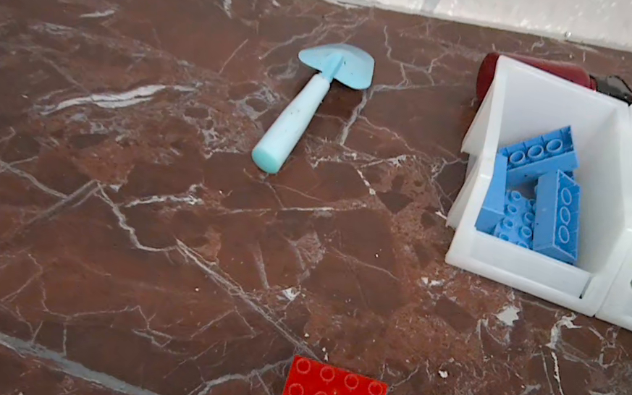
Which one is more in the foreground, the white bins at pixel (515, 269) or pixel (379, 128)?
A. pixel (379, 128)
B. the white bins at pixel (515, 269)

B.

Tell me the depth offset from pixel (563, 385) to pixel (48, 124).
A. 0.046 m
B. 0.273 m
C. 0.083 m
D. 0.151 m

C.

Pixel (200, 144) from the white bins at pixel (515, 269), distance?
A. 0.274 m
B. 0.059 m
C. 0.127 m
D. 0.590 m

A.

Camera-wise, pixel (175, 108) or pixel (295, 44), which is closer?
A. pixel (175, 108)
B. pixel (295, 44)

A.

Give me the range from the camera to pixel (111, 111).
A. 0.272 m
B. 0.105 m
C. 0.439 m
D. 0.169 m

C.

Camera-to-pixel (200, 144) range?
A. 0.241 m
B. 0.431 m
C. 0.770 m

B.

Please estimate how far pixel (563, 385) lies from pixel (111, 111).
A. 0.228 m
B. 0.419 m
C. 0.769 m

B.

